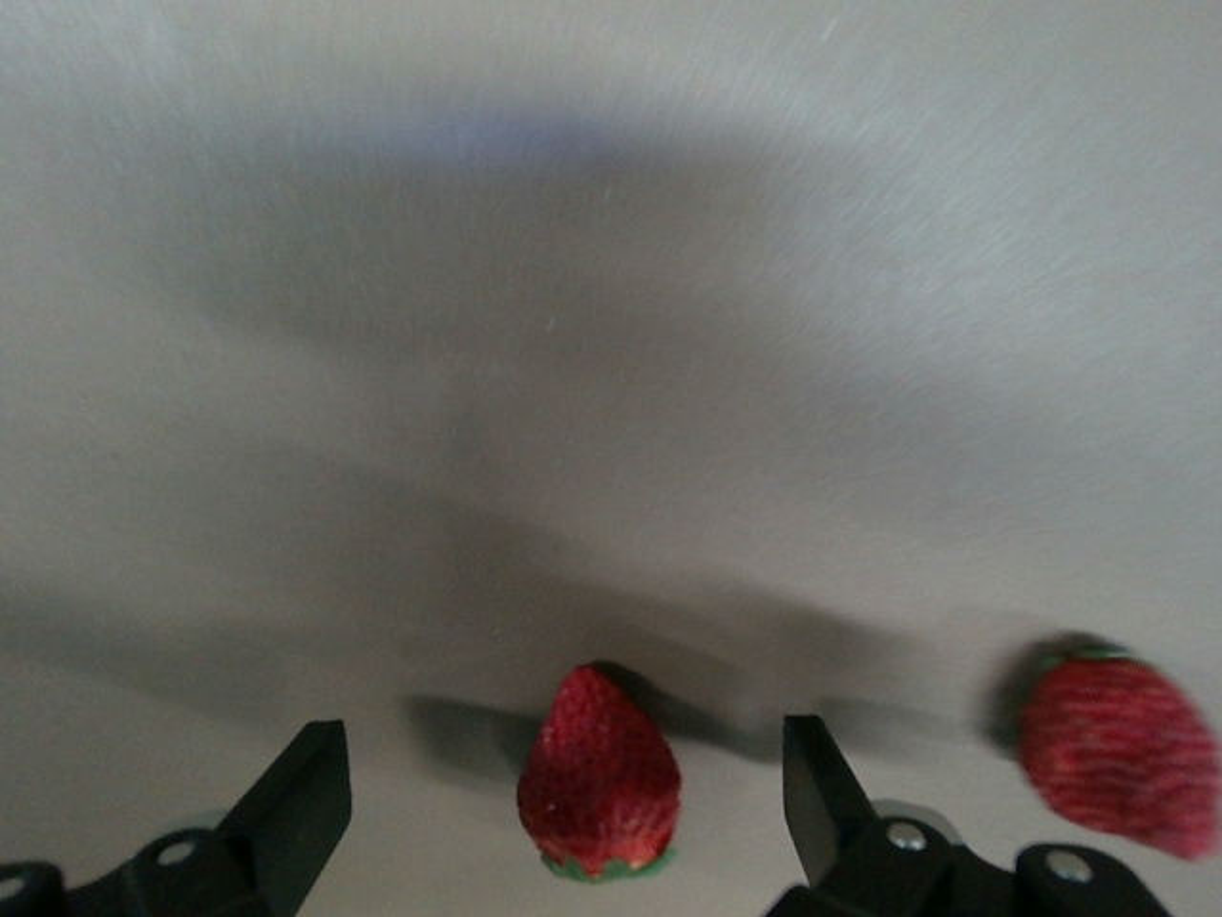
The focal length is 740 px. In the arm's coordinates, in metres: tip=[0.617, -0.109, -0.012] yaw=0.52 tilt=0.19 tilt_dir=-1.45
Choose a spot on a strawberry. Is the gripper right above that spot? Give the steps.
Strawberry: at (600, 778)
Where the gripper would land: (567, 730)
Error right in the image: about 0.009 m
Error up in the image: about 0.008 m (as if seen from straight overhead; perspective puts the point's pixel below the landing spot)
Image right, in the arm's axes = (cos(yaw), sin(yaw)) = (cos(0.52), sin(0.52)) = (0.868, 0.497)
Image up, in the arm's axes = (-sin(yaw), cos(yaw)) = (-0.497, 0.868)
Move = error right * image right + error up * image up = 0.009 * (0.868, 0.497) + 0.008 * (-0.497, 0.868) = (0.004, 0.011) m
New position = tip + move = (0.617, -0.109) + (0.004, 0.011) = (0.621, -0.098) m
Distance to move = sqrt(0.004^2 + 0.011^2) = 0.012 m
Lined up (within 0.02 m)? 0.012 < 0.02, so yes
